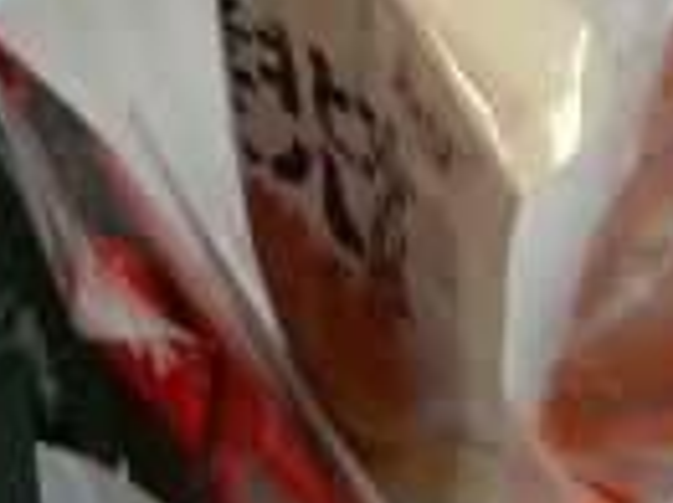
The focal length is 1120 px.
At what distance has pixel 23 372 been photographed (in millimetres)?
90

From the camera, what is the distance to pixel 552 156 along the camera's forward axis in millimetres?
110

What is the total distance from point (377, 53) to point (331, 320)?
0.060 meters

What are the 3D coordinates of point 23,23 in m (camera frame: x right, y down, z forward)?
(-0.061, -0.045, 0.227)

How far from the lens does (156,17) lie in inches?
9.46

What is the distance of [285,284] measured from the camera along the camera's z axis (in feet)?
0.639

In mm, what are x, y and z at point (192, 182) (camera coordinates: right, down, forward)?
(-33, -16, 266)

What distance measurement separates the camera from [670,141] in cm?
25.7

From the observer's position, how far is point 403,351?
16.9 centimetres

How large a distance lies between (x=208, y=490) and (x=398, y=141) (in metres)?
0.055

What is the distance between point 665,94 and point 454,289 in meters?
0.162

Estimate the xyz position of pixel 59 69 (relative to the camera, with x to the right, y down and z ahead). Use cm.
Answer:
(-5.6, -3.7, 23.5)

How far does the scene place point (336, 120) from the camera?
155 mm

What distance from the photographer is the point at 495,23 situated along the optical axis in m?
0.115

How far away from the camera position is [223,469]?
0.525 feet
